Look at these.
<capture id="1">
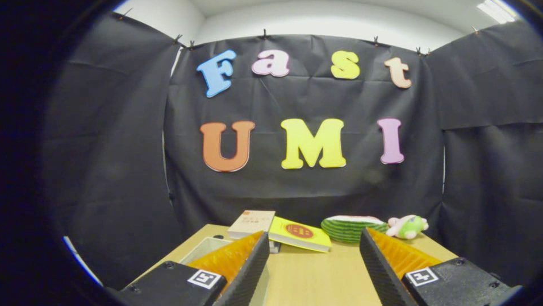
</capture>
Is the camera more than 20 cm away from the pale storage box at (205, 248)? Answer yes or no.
yes
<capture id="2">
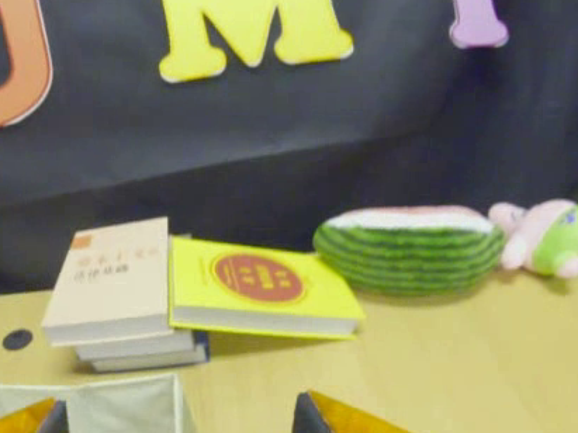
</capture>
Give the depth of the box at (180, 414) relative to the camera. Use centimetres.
32.0
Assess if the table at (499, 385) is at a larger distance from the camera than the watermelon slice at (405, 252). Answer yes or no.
no
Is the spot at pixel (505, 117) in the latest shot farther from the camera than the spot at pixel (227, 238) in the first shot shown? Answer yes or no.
yes
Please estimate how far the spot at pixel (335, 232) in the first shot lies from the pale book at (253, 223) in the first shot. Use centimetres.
36.2
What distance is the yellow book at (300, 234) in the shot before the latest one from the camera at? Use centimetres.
68.9
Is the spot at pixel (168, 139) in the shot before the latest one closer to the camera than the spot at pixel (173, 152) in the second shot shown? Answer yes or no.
no
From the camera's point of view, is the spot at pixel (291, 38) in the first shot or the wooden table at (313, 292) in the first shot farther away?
spot at pixel (291, 38) in the first shot
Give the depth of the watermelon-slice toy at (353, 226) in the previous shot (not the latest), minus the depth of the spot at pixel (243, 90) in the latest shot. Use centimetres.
-14.0
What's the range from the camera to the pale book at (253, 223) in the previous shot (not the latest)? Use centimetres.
74.8
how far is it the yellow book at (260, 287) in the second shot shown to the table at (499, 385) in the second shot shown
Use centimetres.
36.3
